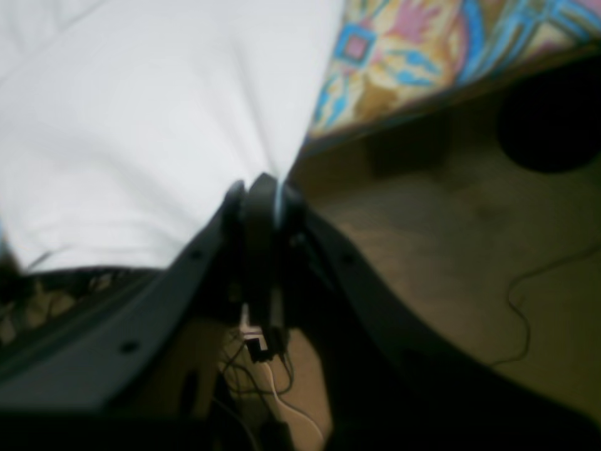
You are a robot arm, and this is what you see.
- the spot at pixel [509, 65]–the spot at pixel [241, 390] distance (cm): 103.8
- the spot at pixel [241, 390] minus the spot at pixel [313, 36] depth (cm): 85.0
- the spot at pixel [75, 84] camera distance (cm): 14.0
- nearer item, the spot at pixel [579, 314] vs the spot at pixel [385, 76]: spot at pixel [385, 76]
